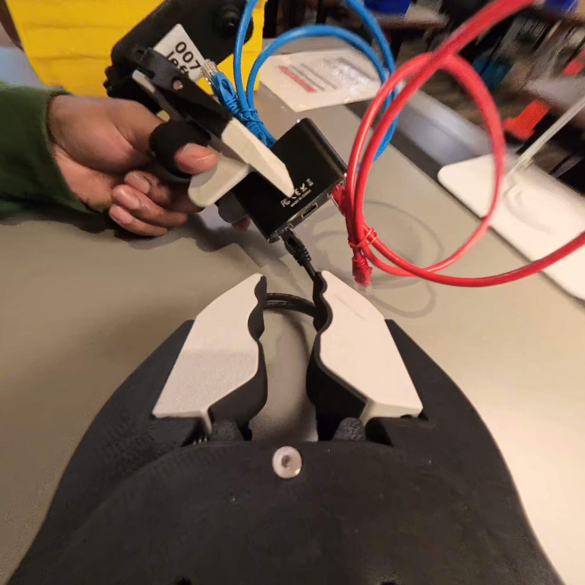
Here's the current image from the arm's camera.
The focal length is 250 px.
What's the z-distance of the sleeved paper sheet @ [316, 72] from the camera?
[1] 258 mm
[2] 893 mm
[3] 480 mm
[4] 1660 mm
[3]
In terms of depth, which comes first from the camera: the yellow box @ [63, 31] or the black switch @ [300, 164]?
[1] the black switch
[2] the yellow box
[1]
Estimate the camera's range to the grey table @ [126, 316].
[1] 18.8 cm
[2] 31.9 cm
[1]
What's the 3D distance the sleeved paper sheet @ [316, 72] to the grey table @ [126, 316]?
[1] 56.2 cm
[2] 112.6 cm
[1]
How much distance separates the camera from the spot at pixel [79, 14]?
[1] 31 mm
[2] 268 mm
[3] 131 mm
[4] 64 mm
[2]
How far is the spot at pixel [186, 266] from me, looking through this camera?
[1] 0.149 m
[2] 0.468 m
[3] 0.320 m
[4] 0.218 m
[4]
